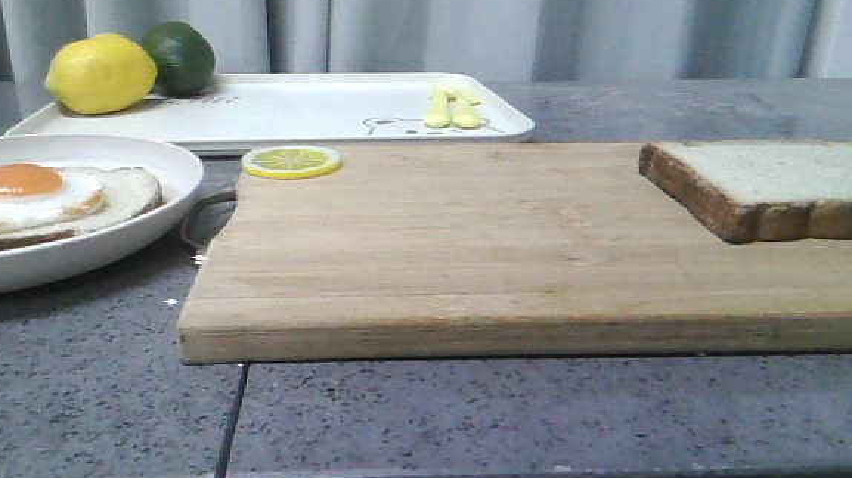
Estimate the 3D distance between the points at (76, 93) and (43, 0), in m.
0.278
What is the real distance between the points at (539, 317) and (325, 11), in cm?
59.7
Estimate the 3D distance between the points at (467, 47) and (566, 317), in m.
0.625
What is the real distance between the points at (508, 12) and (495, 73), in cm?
6.5
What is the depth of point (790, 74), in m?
0.819
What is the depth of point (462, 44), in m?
0.822
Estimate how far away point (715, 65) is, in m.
0.887
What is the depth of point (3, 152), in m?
0.437
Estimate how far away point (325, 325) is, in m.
0.255
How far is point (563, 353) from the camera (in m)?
0.261
